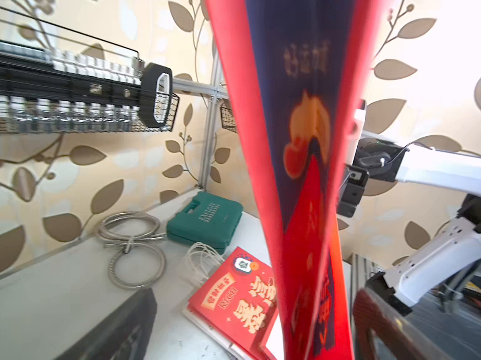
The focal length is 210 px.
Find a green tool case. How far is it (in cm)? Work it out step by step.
Location: (208, 220)
Edge pixels: (178, 212), (234, 230)
Size in the image = sqrt((234 - 178)^2 + (230 - 212)^2) = 59 px
Physical size ≈ 18.8 cm
Distance from the camera = focal length * physical size / size in the image = 210 * 18.8 / 59 = 66.9 cm
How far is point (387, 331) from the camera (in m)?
0.07
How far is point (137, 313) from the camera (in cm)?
8.2
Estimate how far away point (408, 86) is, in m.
0.60
